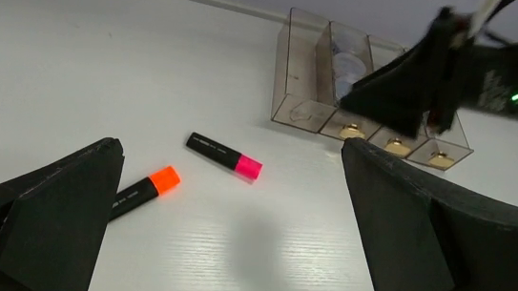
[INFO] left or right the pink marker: left
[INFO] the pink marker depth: 49.0 centimetres
